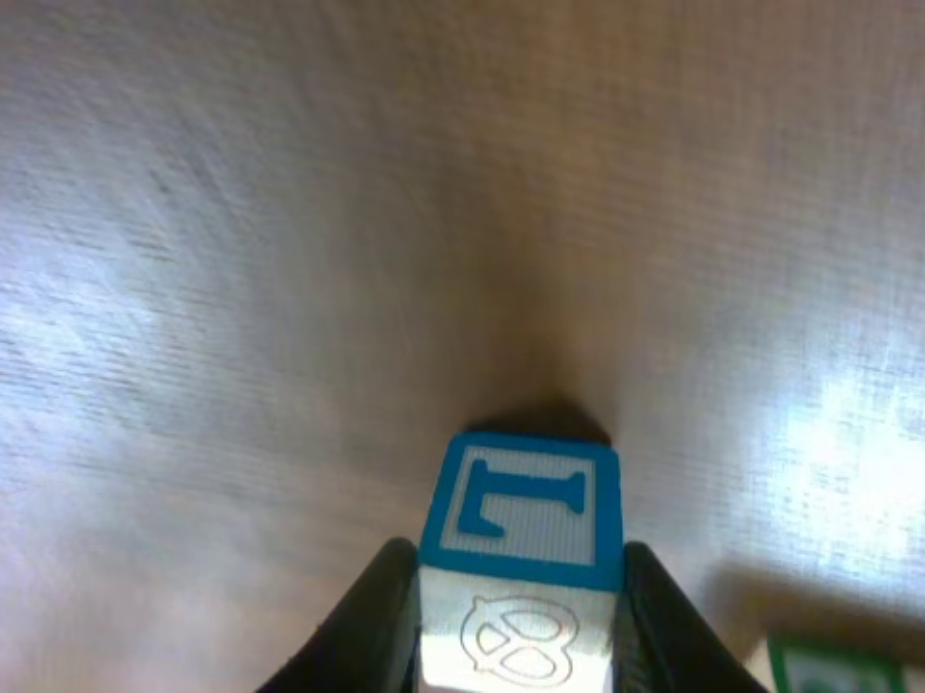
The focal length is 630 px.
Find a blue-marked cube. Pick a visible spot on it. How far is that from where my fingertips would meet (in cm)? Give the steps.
Where the fingertips would meet: at (513, 574), depth ≈ 9.5 cm
Blue-marked cube: at (527, 516), depth ≈ 9.1 cm
Ahead = object depth - fingertip depth = 9.1 - 9.5 = -0.4 cm
Right of the fingertips ≈ 0.2 cm
Down from the fingertips ≈ -1.0 cm
Straight-line distance = √(ahead² + right² + down²) = √((-0.4)² + 0.2² + (-1.0)²) = 1.1 cm
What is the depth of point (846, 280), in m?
0.090
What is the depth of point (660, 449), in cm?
11.0
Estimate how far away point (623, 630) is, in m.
0.084
